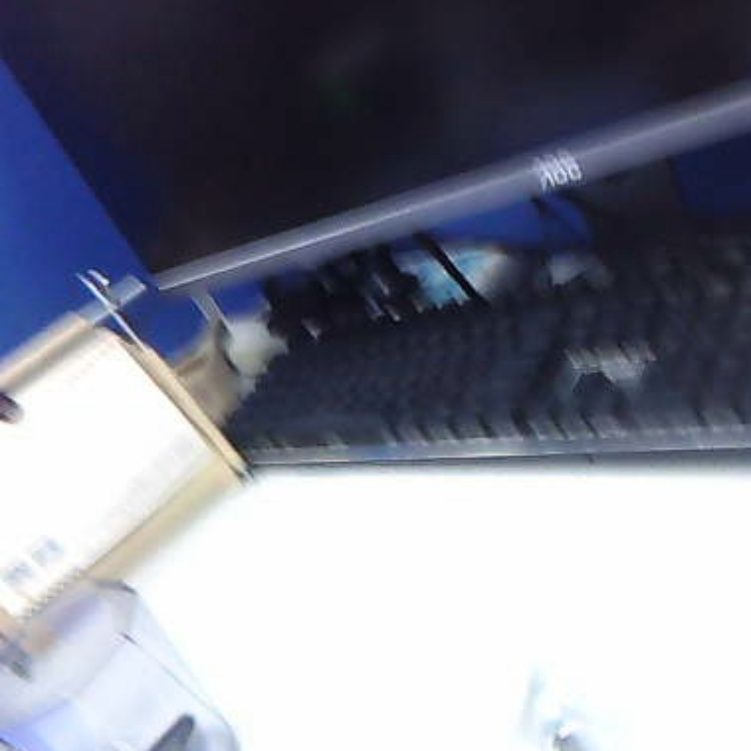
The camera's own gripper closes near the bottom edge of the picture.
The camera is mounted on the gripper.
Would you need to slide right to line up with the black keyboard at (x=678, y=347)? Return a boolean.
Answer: true
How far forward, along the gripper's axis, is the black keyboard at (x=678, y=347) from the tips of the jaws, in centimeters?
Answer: 34.2
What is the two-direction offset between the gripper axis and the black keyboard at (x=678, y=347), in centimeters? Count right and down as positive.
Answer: 11.7, 14.9
